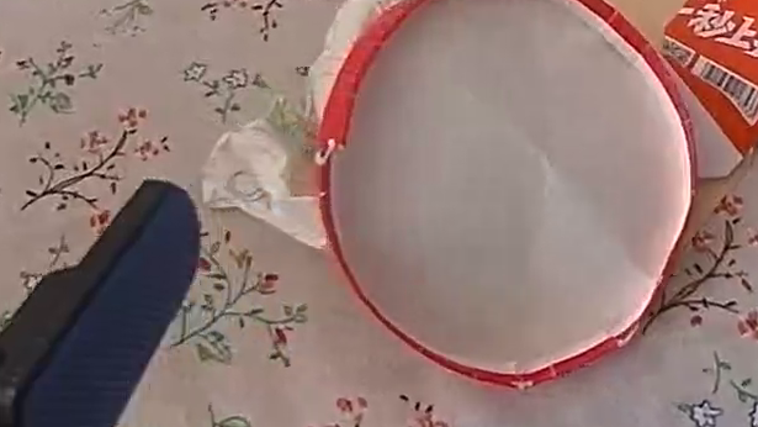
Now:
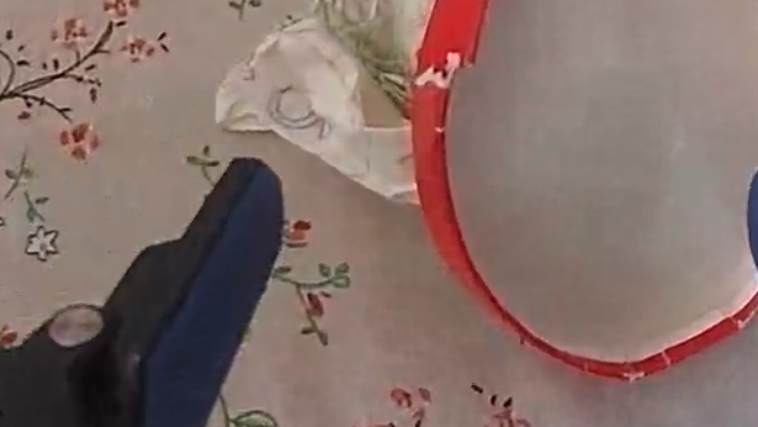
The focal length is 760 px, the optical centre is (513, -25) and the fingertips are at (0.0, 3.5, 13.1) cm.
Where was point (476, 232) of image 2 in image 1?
[367, 273]
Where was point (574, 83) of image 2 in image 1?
[455, 153]
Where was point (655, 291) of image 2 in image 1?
[539, 316]
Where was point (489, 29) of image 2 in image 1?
[361, 117]
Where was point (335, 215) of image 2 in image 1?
[295, 267]
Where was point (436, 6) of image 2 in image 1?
[328, 103]
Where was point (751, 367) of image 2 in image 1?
[642, 378]
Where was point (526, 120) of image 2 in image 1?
[412, 184]
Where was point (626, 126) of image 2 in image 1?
[506, 185]
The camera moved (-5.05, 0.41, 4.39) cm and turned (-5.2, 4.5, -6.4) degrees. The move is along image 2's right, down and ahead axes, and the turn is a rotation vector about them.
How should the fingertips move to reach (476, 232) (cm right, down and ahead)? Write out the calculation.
Same point in image 1: (367, 273)
Lens distortion: large, but it has little effect on this depth
With the camera's turn undone = (367, 273) rotated by (5.2, -4.5, 6.4) degrees = (281, 180)
Parallax in x = 281 - 476 = -195 px
Pixels from centre = 281 - 513 = -232 px
Depth = (focal length * move right - pixels from centre * move ahead) / parallax = (760 * (-5.05) - (-232) * 4.39) / (-195) = (-3838 - (-1018.48)) / (-195) = -2819.52 / (-195) = 14.5 cm
Right of the camera ≈ -0.7 cm
Down from the camera ≈ 5.1 cm
Offset = (right, down, depth) - fingertips = (-0.7, 5.1, 14.5) - (0.0, 3.5, 13.1) = (-0.7, 1.6, 1.4) cm
Would closing now pinch that exact spot? no
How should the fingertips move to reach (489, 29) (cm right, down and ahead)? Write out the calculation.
Same point in image 1: (361, 117)
Lens distortion: small
With the camera's turn undone = (361, 117) rotated by (5.2, -4.5, 6.4) degrees = (289, 28)
Parallax in x = 289 - 489 = -200 px
Pixels from centre = 289 - 513 = -224 px
Depth = (focal length * move right - pixels from centre * move ahead) / parallax = (760 * (-5.05) - (-224) * 4.39) / (-200) = (-3838 - (-983.36)) / (-200) = -2854.64 / (-200) = 14.3 cm
Right of the camera = (x - centre x) * depth / focal length = (489 - 513) * 14.3 / 760 = -0.5 cm
Down from the camera = (y - centre y) * depth / focal length = (29 - (-25)) * 14.3 / 760 = 1.0 cm
Offset = (right, down, depth) - fingertips = (-0.5, 1.0, 14.3) - (0.0, 3.5, 13.1) = (-0.5, -2.5, 1.2) cm
Would closing now pinch that exact spot? no
